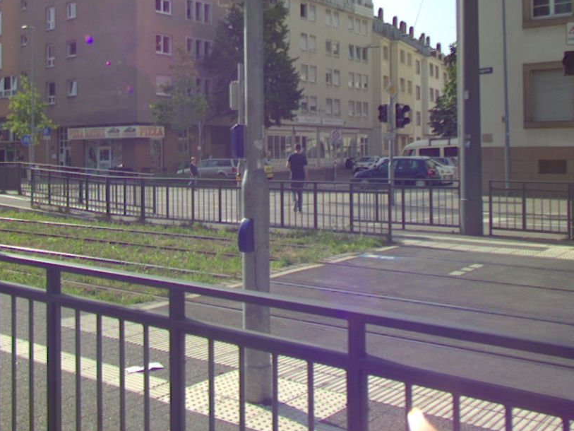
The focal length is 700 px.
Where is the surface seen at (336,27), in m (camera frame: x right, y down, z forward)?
(4.71, -17.67, 68.76)

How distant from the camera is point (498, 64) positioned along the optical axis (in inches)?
959

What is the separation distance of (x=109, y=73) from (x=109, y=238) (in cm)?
3509

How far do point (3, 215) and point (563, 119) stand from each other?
56.1ft

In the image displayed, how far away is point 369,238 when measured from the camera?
11.9 metres

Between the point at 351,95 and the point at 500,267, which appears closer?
the point at 500,267

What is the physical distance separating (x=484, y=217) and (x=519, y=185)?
5.22 metres

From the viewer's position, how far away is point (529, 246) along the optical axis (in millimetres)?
11324

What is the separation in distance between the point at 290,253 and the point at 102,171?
30.5ft

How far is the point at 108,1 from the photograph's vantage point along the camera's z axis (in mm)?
44917

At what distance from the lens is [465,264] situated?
9.78m

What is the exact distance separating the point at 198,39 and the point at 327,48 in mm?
21499

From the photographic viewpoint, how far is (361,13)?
72.4 metres

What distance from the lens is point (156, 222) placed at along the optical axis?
15.3m

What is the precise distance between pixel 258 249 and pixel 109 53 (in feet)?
123

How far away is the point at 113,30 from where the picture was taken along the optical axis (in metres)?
45.1

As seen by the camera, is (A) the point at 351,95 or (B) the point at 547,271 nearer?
(B) the point at 547,271

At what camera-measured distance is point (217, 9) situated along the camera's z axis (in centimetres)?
5116

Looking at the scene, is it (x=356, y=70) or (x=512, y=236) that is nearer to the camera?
(x=512, y=236)

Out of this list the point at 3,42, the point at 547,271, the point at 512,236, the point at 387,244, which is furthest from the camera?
the point at 3,42

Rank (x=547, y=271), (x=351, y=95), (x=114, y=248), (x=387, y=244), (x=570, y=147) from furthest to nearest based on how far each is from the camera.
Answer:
(x=351, y=95), (x=570, y=147), (x=387, y=244), (x=114, y=248), (x=547, y=271)

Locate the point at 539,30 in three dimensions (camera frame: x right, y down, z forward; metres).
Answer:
(7.82, -5.71, 23.30)

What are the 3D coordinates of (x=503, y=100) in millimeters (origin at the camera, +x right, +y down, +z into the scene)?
(6994, -3714, 24414)
